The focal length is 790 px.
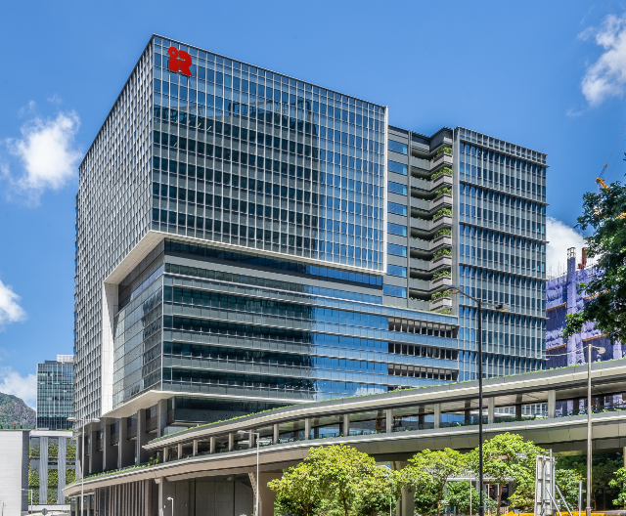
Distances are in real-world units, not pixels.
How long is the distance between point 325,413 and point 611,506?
95.2 feet

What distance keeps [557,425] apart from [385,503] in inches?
731

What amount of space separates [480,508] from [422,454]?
26136mm

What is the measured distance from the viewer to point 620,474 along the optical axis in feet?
183

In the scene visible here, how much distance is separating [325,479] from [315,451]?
9.31 ft

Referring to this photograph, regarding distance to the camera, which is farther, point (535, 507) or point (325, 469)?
point (325, 469)

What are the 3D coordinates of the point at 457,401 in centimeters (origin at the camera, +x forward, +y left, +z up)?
(6731, -1232, -1224)

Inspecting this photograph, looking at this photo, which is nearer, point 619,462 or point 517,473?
point 517,473

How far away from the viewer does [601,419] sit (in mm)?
55438

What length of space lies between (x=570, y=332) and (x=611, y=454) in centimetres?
5831

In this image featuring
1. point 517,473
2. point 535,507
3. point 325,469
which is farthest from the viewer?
point 325,469

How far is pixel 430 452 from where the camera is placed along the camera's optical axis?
63.8 metres

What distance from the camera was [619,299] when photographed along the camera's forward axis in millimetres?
23750

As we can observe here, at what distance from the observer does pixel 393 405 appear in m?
71.9

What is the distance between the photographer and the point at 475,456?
59281mm

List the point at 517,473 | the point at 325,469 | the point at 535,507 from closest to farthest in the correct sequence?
1. the point at 535,507
2. the point at 517,473
3. the point at 325,469

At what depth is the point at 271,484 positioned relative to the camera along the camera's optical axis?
233ft

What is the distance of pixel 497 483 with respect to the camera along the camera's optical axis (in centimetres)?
5981

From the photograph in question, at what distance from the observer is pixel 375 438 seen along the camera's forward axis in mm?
72688

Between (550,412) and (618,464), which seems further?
(618,464)

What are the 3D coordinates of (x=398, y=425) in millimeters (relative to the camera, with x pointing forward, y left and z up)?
(73000, -7927, -15537)

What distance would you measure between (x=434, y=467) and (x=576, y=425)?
11.7 meters

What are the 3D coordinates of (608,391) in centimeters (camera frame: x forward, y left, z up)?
(6594, -2475, -1117)
